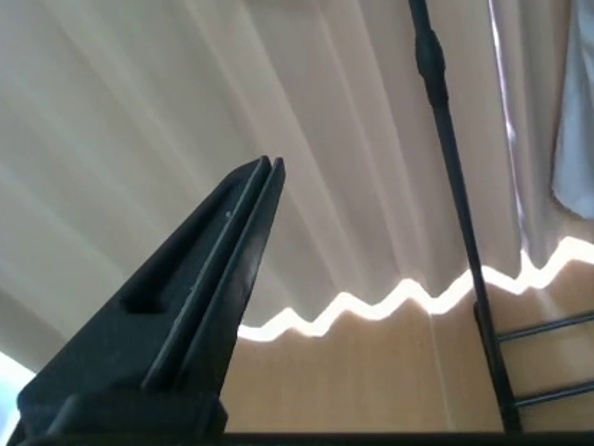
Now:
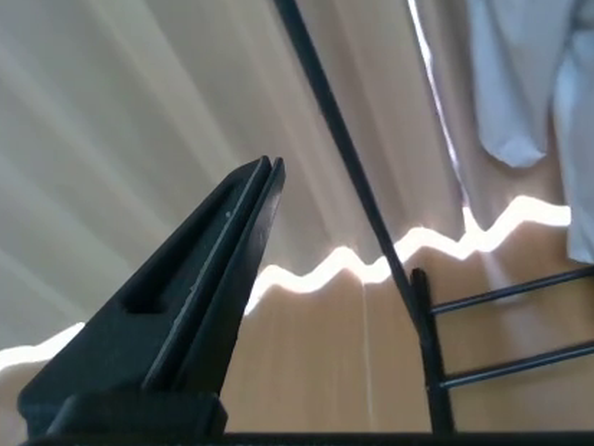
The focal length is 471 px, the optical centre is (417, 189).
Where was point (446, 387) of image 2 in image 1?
[516, 407]
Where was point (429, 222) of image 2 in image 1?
[488, 260]
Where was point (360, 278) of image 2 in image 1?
[425, 308]
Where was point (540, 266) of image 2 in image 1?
[587, 302]
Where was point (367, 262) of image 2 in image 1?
[433, 294]
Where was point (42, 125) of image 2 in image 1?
[181, 188]
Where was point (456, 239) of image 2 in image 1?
[513, 276]
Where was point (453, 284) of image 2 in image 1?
[512, 316]
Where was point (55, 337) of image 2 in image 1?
hidden
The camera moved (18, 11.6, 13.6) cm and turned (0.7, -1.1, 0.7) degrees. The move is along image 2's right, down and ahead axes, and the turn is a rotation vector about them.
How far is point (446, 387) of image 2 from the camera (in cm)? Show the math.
In image 1: (516, 407)
Lens distortion: small
With the camera's turn undone = (516, 407) rotated by (-0.7, 1.1, -0.7) degrees = (529, 414)
Parallax in x = 529 - 446 = 83 px
Pixels from centre = 529 - 417 = 112 px
Depth = (focal length · move right - pixels from centre · move ahead) / parallax = (471 · 18 - 112 · 13.6) / 83 = (8478 - 1523.2) / 83 = 6954.8 / 83 = 83.8 cm
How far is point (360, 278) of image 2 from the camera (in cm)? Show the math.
In image 1: (425, 308)
Lens distortion: small
With the camera's turn undone = (425, 308) rotated by (-0.7, 1.1, -0.7) degrees = (436, 314)
Parallax in x = 436 - 360 = 76 px
Pixels from centre = 436 - 417 = 19 px
Depth = (focal length · move right - pixels from centre · move ahead) / parallax = (471 · 18 - 19 · 13.6) / 76 = (8478 - 258.4) / 76 = 8219.6 / 76 = 108.2 cm
